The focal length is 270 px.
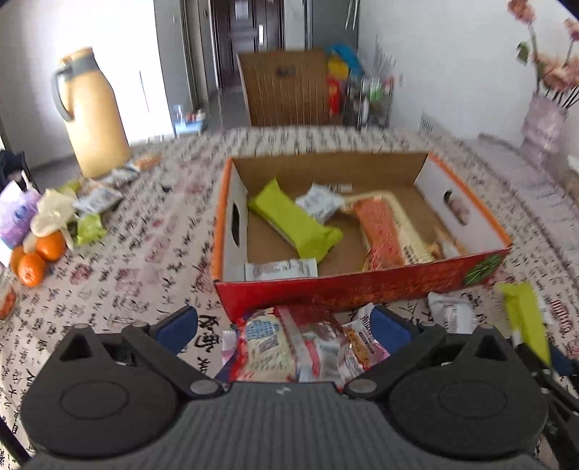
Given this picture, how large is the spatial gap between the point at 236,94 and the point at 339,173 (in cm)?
402.4

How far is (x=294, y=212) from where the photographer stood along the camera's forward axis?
32.6cm

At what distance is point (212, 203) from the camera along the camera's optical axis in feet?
1.322

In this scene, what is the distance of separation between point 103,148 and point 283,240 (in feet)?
1.534

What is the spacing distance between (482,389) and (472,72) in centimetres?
132.8

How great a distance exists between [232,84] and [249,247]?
178.31 inches

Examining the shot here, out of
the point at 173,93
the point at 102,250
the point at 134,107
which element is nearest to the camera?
the point at 102,250

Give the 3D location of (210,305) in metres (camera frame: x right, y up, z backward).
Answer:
(-0.078, -0.067, -0.273)

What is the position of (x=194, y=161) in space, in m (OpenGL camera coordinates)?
(-0.183, 0.164, -0.514)

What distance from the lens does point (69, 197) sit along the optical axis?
0.359 meters

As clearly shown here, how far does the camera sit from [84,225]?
0.346 metres

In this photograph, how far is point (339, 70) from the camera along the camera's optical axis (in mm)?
2117

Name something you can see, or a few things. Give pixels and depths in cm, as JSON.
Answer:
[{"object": "yellow thermos", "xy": [94, 112], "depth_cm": 41.8}, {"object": "orange packet", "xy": [384, 239], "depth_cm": 29.7}, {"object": "red cardboard box", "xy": [362, 293], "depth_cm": 23.5}, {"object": "green bar", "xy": [295, 226], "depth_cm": 31.4}]

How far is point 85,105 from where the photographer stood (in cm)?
39.5

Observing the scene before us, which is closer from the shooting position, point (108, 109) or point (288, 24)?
point (108, 109)

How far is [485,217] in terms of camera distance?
0.892 ft

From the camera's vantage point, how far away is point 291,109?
1.061 m

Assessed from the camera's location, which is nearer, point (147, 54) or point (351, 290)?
point (351, 290)
